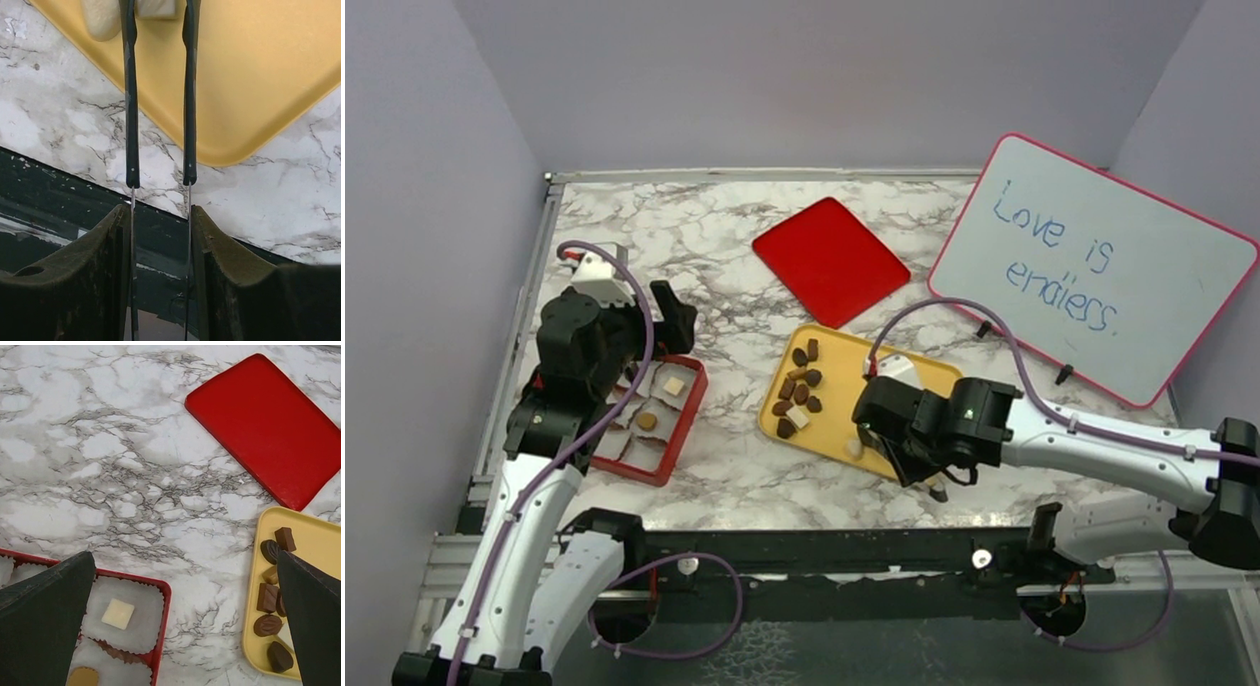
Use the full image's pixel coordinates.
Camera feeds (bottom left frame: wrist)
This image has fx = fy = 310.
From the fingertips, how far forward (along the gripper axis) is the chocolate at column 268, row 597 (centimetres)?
9.1 cm
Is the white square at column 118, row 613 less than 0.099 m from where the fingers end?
No
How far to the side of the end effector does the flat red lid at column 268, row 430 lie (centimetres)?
Right 12.2 cm
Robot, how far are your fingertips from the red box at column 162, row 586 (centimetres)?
19.8 cm
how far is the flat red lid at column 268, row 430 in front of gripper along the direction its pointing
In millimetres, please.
351 mm
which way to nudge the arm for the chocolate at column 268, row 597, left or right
Right
